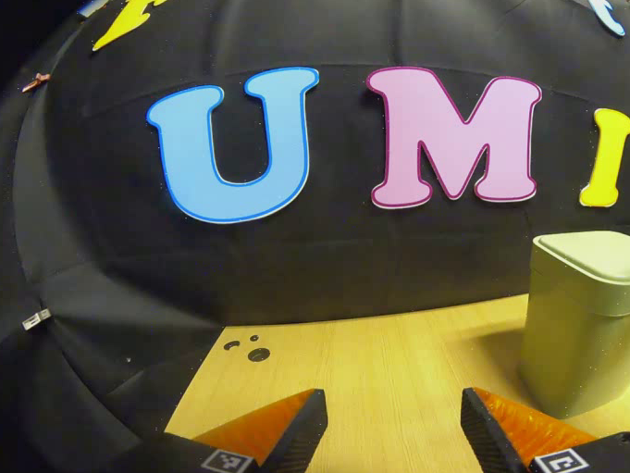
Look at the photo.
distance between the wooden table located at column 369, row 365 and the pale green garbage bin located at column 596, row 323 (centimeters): 41.9
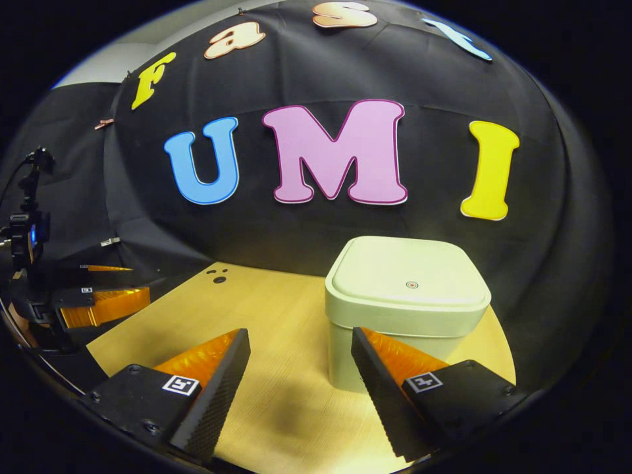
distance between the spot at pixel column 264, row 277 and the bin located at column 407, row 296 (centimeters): 66.5
